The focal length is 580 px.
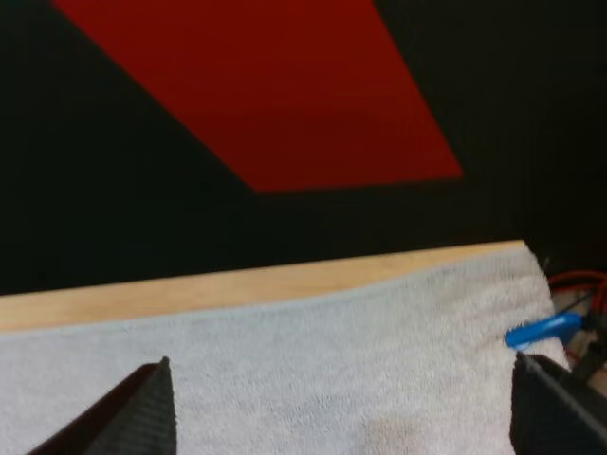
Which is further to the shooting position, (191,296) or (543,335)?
(191,296)

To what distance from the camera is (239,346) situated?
446 millimetres

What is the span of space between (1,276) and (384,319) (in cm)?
35.2

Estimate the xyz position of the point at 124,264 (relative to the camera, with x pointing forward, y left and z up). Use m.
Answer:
(0.538, 0.172, -0.027)

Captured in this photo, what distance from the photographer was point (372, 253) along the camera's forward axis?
548 millimetres

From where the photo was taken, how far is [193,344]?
450 mm

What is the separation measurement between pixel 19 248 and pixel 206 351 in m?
0.196

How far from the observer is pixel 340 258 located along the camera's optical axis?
526 millimetres

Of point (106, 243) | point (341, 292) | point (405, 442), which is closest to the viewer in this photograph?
point (405, 442)

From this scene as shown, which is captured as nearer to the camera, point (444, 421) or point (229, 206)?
point (444, 421)

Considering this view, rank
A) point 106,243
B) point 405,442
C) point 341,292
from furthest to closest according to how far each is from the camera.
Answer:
point 106,243 → point 341,292 → point 405,442

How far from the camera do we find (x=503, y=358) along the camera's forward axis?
1.392 feet

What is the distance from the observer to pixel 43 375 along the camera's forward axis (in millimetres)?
447

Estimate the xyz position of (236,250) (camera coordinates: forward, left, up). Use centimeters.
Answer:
(52.8, 6.8, -1.3)

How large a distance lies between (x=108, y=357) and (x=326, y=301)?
0.174m

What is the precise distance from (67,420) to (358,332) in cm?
22.4

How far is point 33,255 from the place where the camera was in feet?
1.685

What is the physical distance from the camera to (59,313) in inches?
18.74

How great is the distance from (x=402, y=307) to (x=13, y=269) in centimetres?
35.0

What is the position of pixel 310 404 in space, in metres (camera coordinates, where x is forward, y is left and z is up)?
(0.419, 0.000, -0.122)

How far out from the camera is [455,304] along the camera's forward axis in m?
0.449

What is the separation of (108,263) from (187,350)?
0.140m
